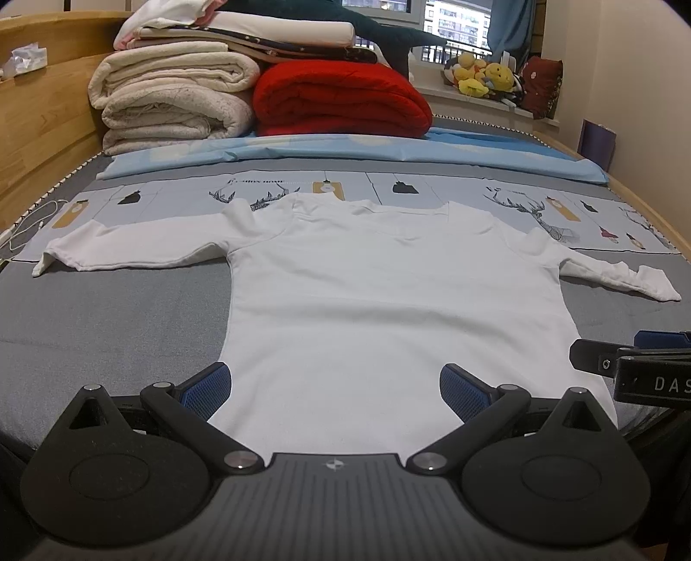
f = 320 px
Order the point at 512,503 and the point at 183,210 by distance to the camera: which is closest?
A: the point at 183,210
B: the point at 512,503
B
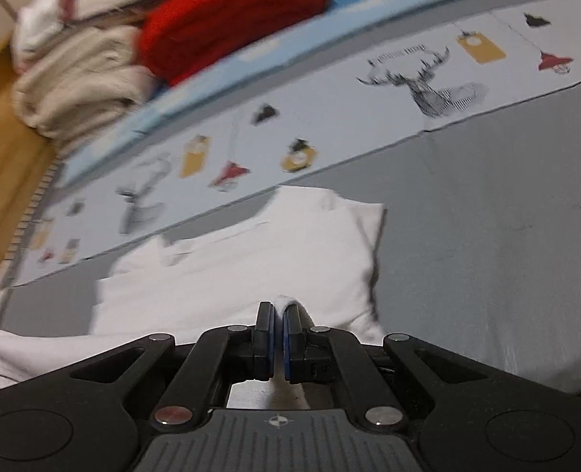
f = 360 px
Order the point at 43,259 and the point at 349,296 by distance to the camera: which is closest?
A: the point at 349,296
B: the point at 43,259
A
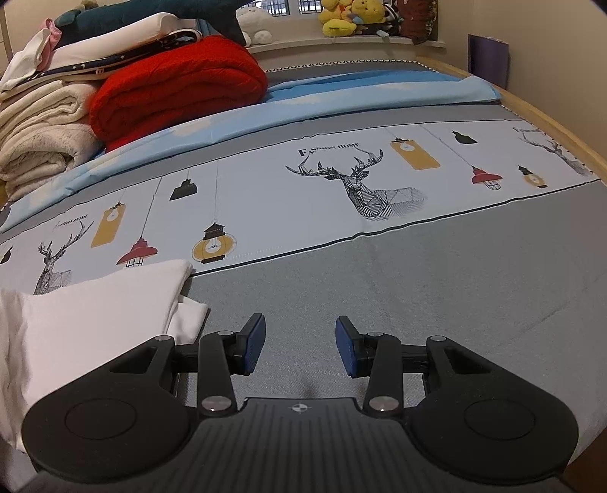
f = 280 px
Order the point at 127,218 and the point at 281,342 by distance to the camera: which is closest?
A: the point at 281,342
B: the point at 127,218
A
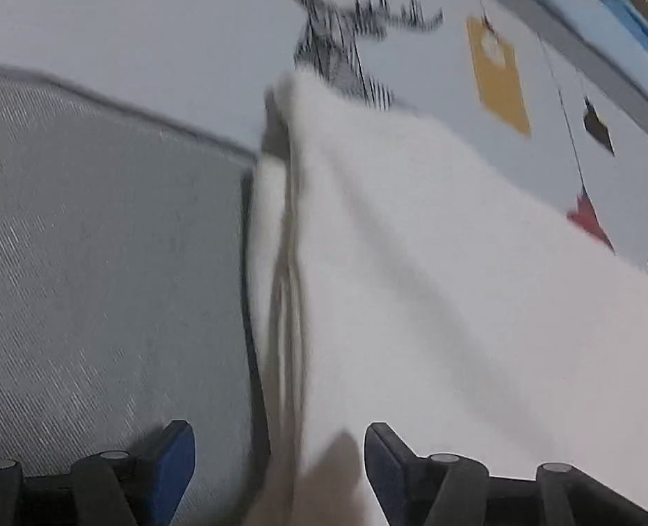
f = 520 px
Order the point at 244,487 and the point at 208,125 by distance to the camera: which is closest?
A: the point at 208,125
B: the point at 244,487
B
